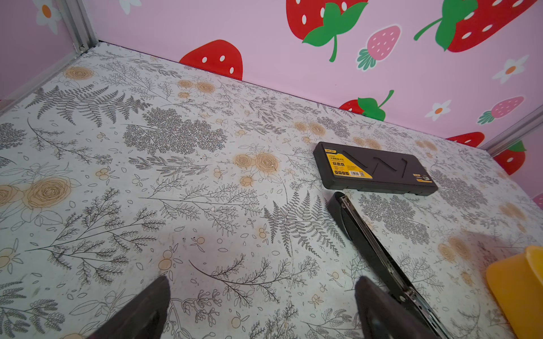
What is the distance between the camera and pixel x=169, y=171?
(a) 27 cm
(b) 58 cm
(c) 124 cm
a
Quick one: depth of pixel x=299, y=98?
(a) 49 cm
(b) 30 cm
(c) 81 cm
a
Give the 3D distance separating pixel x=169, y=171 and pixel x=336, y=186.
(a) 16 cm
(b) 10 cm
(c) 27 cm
c
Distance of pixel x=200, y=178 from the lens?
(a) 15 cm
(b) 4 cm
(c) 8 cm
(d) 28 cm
d
